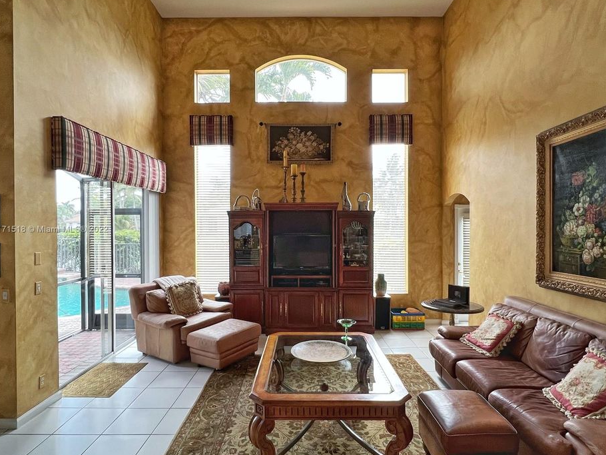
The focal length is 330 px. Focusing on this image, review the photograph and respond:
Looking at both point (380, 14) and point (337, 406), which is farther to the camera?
point (380, 14)

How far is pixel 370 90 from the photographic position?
5.79 meters

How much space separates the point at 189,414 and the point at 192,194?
3.76 meters

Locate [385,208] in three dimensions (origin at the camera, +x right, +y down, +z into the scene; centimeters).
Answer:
(143, -32, 585)

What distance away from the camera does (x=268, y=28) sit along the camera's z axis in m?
5.73

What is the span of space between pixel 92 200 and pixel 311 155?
3.33 metres

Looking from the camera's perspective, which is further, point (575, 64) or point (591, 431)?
point (575, 64)

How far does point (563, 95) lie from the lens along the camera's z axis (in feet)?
9.77

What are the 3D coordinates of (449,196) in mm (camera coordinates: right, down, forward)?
(2383, -497, 5458)

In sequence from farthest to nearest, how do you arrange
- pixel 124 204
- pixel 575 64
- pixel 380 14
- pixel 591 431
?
pixel 380 14 → pixel 124 204 → pixel 575 64 → pixel 591 431

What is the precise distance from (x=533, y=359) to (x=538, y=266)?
36.5 inches

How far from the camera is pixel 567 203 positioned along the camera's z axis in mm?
2925

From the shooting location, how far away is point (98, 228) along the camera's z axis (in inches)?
162

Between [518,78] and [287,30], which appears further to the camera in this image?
[287,30]

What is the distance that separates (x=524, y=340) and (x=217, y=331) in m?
3.13

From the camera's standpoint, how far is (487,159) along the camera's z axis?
4280 millimetres

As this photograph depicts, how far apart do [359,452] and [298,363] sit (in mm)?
764

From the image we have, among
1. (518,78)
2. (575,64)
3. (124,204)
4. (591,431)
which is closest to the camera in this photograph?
(591,431)

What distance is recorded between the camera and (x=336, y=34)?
5741 millimetres

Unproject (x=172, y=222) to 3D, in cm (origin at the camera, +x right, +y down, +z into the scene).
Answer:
(-227, -8, 579)

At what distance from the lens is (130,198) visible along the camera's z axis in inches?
189

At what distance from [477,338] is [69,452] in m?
3.56

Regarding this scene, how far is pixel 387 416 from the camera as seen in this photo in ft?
7.01
